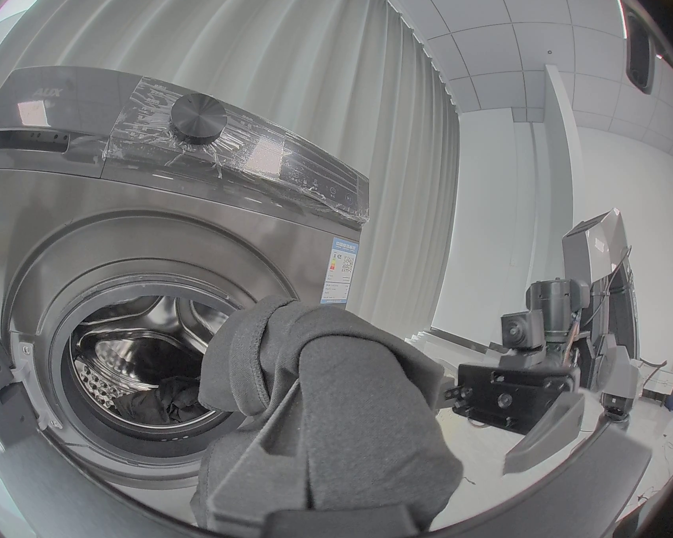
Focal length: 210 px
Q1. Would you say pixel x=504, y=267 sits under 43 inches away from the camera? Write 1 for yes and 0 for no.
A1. 0

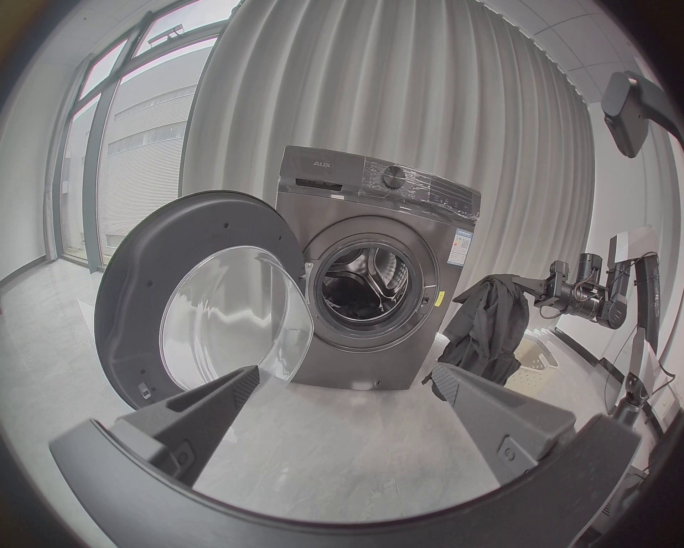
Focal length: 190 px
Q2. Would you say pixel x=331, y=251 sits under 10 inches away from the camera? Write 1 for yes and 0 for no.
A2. 0

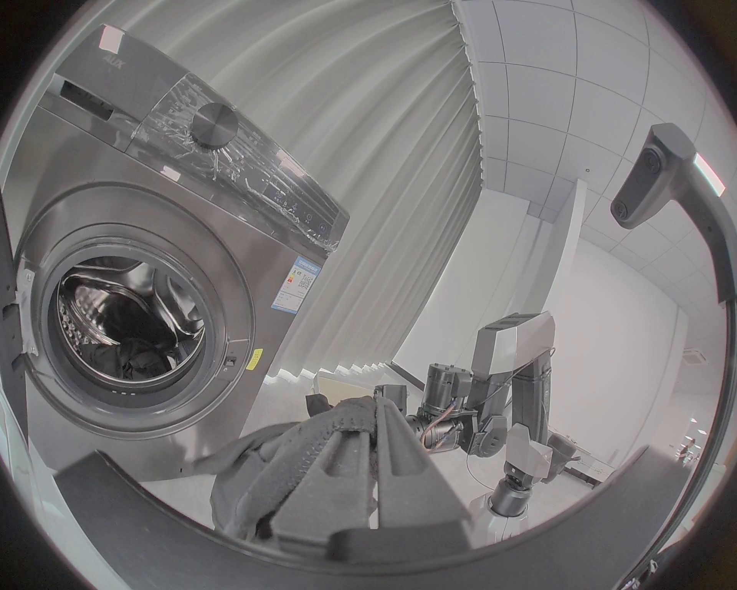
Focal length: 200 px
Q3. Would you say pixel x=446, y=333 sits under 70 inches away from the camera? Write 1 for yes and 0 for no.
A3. 0

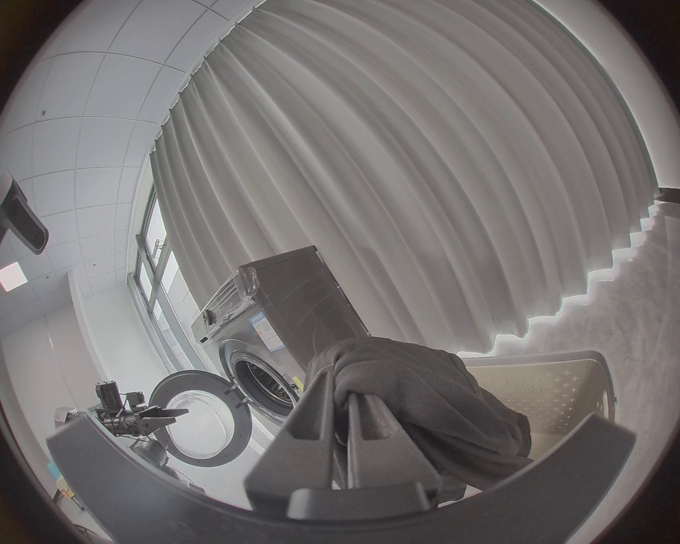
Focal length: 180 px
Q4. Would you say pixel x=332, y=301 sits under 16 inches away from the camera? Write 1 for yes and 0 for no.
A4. 0

